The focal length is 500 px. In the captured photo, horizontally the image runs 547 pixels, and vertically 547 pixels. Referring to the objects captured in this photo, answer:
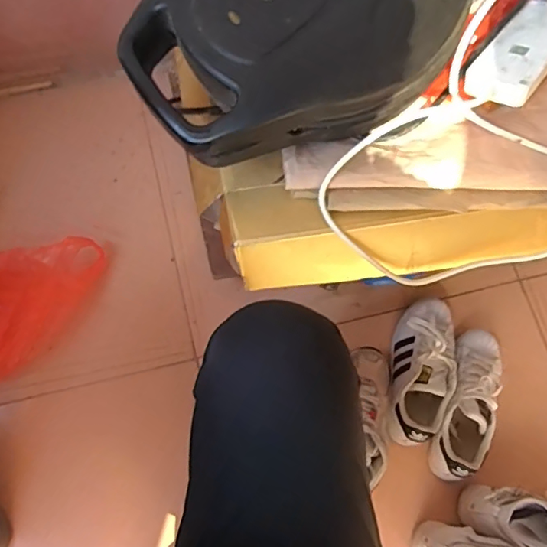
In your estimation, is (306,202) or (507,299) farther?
(507,299)

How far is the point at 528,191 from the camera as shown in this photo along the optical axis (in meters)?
0.631

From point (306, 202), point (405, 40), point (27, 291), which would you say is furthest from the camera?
point (27, 291)

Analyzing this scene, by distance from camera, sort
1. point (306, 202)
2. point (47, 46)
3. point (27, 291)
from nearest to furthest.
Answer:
point (306, 202)
point (27, 291)
point (47, 46)

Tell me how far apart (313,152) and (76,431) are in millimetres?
603

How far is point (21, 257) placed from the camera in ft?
2.772

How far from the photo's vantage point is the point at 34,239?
2.982ft

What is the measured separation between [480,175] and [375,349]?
34.3cm

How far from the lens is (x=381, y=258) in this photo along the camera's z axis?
64.9 centimetres

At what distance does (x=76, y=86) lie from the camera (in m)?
1.009

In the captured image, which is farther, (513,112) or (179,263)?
(179,263)

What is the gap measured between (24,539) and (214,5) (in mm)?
826

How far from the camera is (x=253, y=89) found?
55.4 cm

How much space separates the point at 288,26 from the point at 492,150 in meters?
0.286

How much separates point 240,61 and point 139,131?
47.4cm

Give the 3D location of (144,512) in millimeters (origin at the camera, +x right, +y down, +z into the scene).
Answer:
(-213, 392, 799)

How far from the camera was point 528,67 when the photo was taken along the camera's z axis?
1.952 ft

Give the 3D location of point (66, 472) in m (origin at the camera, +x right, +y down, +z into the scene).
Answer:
(-0.349, 0.335, 0.812)

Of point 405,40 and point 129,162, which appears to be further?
point 129,162

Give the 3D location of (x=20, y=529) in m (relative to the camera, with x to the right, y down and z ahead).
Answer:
(-0.409, 0.412, 0.771)

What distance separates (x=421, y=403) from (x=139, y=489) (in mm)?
495

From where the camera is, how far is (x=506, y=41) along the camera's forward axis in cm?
62.9

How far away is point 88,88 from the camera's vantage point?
3.300ft
